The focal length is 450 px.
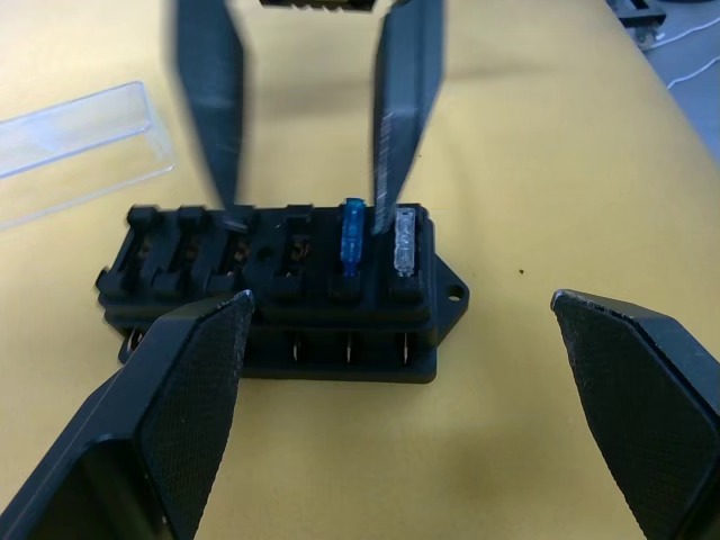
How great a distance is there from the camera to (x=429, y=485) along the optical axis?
0.113 m

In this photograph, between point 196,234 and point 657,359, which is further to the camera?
point 196,234

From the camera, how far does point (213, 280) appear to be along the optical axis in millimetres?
120

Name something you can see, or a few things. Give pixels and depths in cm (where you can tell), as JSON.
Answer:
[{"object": "clear cover", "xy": [79, 140]}, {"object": "fuse box", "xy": [280, 295], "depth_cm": 11.6}, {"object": "clear-grey fuse", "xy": [404, 242]}, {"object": "yellow mat", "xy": [540, 146]}, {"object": "blue fuse", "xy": [352, 237], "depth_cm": 11.9}]

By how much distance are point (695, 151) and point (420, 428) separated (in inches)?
6.19

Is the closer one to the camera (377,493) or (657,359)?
(657,359)

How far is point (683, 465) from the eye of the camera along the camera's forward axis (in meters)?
0.062

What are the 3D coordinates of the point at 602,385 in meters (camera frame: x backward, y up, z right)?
(-0.082, -0.022, 0.046)

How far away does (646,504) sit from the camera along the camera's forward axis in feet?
0.226

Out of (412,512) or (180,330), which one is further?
(412,512)

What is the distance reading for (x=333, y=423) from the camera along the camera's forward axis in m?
0.127

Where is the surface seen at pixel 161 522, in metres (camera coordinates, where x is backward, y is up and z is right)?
(-0.062, -0.036, -0.028)

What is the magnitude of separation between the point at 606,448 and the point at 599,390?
0.034 feet

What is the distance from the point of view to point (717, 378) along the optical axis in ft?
0.203

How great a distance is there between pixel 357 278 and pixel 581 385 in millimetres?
57

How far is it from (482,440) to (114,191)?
181 millimetres

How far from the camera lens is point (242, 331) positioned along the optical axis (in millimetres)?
100

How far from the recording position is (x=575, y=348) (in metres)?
0.093
